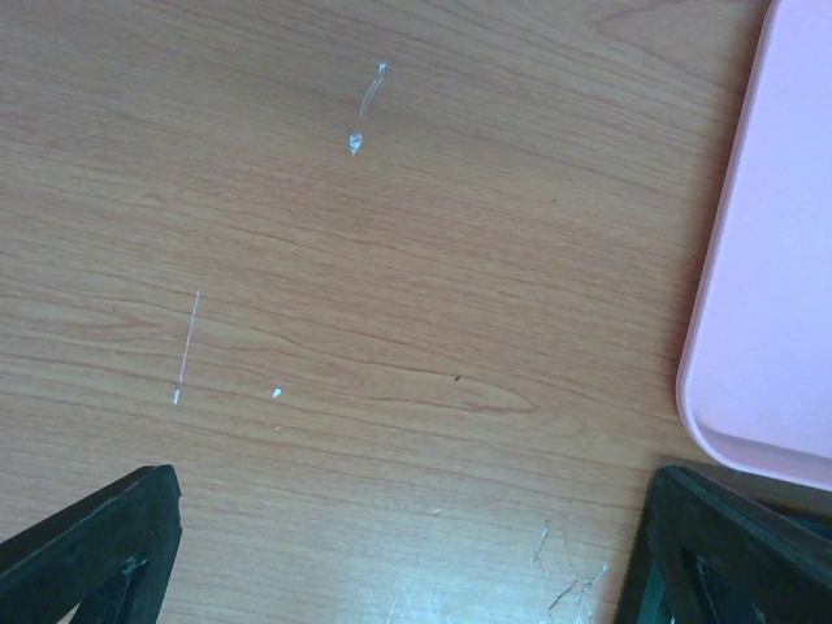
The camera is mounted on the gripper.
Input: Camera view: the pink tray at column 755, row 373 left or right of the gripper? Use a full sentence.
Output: Relative to the gripper, the pink tray at column 755, row 373 is on the right.
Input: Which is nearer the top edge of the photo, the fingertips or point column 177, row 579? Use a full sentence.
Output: The fingertips are closer to the top edge than point column 177, row 579.
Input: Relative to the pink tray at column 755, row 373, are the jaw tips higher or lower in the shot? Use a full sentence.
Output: In the shot, the jaw tips appear lower than the pink tray at column 755, row 373.
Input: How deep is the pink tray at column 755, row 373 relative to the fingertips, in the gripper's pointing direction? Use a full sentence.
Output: Counting only the direction the gripper points, the pink tray at column 755, row 373 is ahead of the jaw tips by 11.9 centimetres.
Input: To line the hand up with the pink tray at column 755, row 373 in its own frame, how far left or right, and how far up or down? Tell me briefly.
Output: Move 15.0 centimetres right and 4.5 centimetres down.
